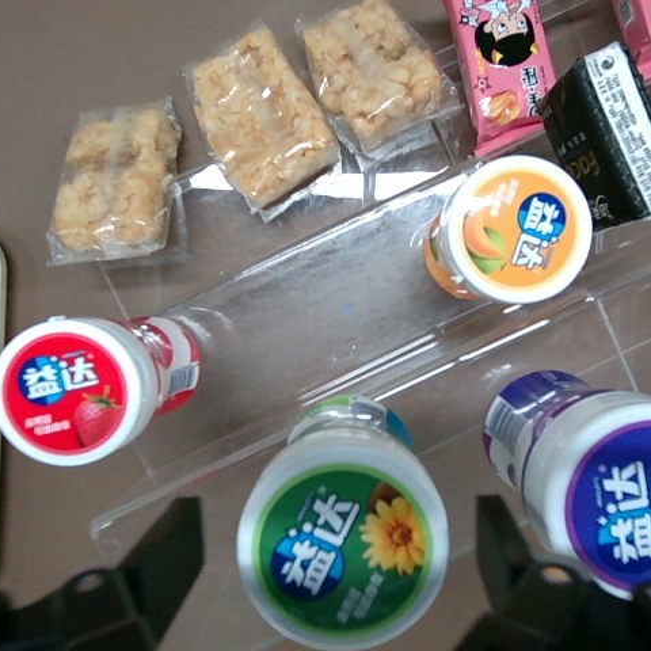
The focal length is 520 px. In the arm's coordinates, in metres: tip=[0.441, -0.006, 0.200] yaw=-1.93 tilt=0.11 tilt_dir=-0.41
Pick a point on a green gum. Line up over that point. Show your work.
Green gum: at (342, 536)
Going straight down, the gripper lands at: (343, 505)
Offset right in the image ~ 0.001 m
Offset up in the image ~ 0.000 m
Image right, in the arm's axes = (cos(yaw), sin(yaw)) = (cos(-1.93), sin(-1.93)) = (-0.352, -0.936)
Image up, in the arm's axes = (-sin(yaw), cos(yaw)) = (0.936, -0.352)
Move = offset right * image right + offset up * image up = 0.001 * (-0.352, -0.936) + 0.000 * (0.936, -0.352) = (0.000, -0.001) m
Target = tip + move = (0.441, -0.006) + (0.000, -0.001) = (0.441, -0.007) m
Length of the move = sqrt(0.000**2 + (-0.001)**2) = 0.001 m
Lined up before moving (within 0.02 m)? 0.001 < 0.02, so yes
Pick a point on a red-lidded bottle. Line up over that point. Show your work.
Red-lidded bottle: at (73, 391)
Going straight down, the gripper lands at: (343, 505)
Offset right in the image ~ -0.100 m
Offset up in the image ~ 0.031 m
Image right, in the arm's axes = (cos(yaw), sin(yaw)) = (cos(-1.93), sin(-1.93)) = (-0.352, -0.936)
Image up, in the arm's axes = (-sin(yaw), cos(yaw)) = (0.936, -0.352)
Move = offset right * image right + offset up * image up = -0.100 * (-0.352, -0.936) + 0.031 * (0.936, -0.352) = (0.064, 0.083) m
Target = tip + move = (0.441, -0.006) + (0.064, 0.083) = (0.505, 0.077) m
Length of the move = sqrt(0.064**2 + 0.083**2) = 0.105 m
Lined up before moving (within 0.02 m)? 0.105 >= 0.02, so no
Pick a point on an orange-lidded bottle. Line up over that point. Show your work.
Orange-lidded bottle: at (511, 228)
Going straight down, the gripper lands at: (343, 505)
Offset right in the image ~ 0.061 m
Offset up in the image ~ 0.087 m
Image right, in the arm's axes = (cos(yaw), sin(yaw)) = (cos(-1.93), sin(-1.93)) = (-0.352, -0.936)
Image up, in the arm's axes = (-sin(yaw), cos(yaw)) = (0.936, -0.352)
Move = offset right * image right + offset up * image up = 0.061 * (-0.352, -0.936) + 0.087 * (0.936, -0.352) = (0.060, -0.088) m
Target = tip + move = (0.441, -0.006) + (0.060, -0.088) = (0.501, -0.094) m
Length of the move = sqrt(0.060**2 + (-0.088)**2) = 0.107 m
Lined up before moving (within 0.02 m)? 0.107 >= 0.02, so no
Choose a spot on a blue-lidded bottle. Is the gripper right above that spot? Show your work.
Blue-lidded bottle: at (638, 492)
Going straight down, the gripper lands at: (343, 505)
Offset right in the image ~ 0.077 m
Offset up in the image ~ 0.010 m
Image right, in the arm's axes = (cos(yaw), sin(yaw)) = (cos(-1.93), sin(-1.93)) = (-0.352, -0.936)
Image up, in the arm's axes = (-sin(yaw), cos(yaw)) = (0.936, -0.352)
Move = offset right * image right + offset up * image up = 0.077 * (-0.352, -0.936) + 0.010 * (0.936, -0.352) = (-0.018, -0.076) m
Target = tip + move = (0.441, -0.006) + (-0.018, -0.076) = (0.423, -0.082) m
Length of the move = sqrt((-0.018)**2 + (-0.076)**2) = 0.078 m
Lined up (within 0.02 m)? 0.078 >= 0.02, so no
